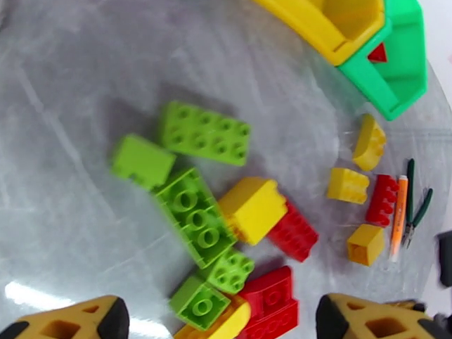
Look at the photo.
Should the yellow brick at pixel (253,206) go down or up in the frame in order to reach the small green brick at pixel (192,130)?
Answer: Up.
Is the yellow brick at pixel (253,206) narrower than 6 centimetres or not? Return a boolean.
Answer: True
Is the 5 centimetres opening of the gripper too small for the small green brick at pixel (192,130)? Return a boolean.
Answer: False
